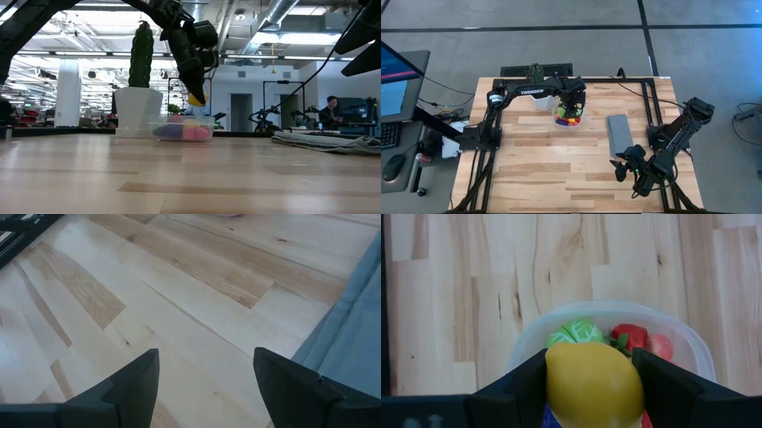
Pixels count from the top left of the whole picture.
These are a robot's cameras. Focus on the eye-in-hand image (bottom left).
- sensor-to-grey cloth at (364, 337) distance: 7.4 inches
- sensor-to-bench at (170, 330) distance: 10.7 inches
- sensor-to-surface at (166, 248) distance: 13.7 inches
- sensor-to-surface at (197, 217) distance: 14.2 inches
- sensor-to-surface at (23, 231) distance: 20.3 inches
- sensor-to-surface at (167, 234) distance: 14.4 inches
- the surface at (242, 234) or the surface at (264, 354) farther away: the surface at (242, 234)
